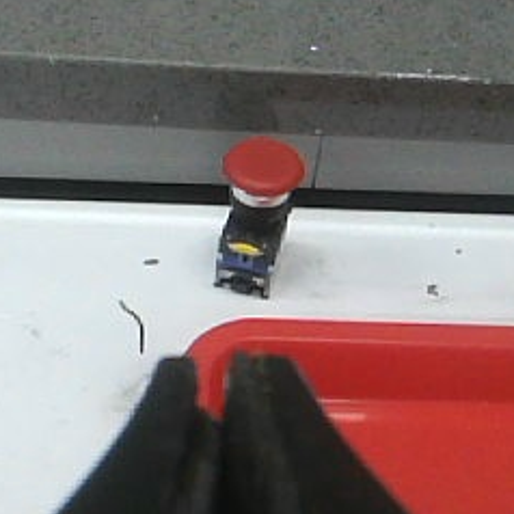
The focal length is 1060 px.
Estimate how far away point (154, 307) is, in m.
0.528
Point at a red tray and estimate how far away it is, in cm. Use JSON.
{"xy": [510, 499], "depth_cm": 45.4}
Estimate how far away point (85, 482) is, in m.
0.091
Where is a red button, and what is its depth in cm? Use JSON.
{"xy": [260, 214], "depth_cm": 50.3}
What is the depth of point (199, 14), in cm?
55.8
